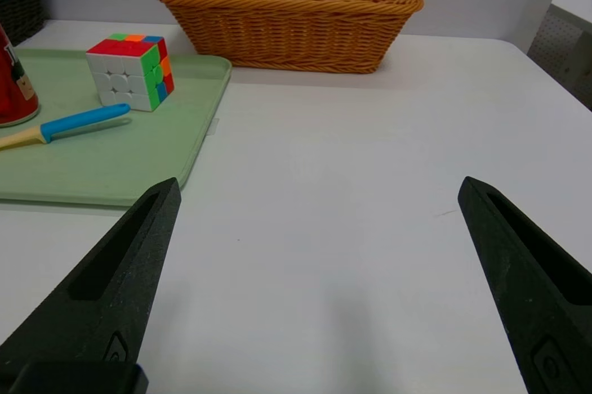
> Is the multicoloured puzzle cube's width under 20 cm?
Yes.
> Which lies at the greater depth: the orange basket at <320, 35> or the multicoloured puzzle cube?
The orange basket, it's more distant.
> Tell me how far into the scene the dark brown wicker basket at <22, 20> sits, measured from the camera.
Approximately 50.4 cm.
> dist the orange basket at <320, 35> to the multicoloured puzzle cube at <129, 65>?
I'd say 20.6 cm.
